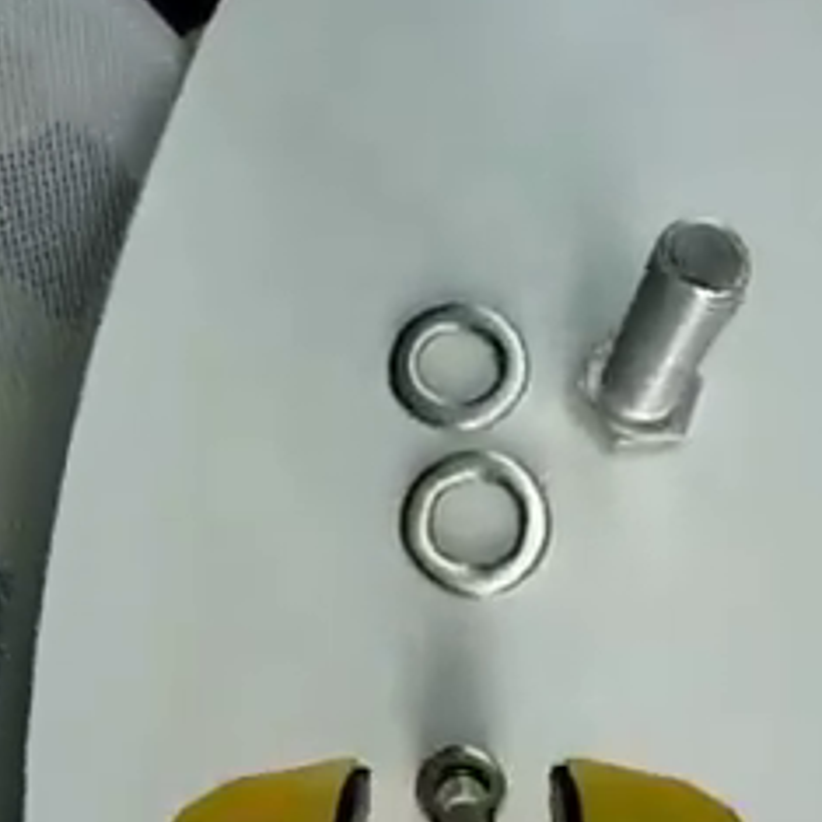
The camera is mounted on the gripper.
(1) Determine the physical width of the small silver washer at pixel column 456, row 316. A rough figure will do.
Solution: 3 centimeters.
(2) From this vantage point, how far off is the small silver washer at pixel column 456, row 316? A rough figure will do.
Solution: 20 centimeters.
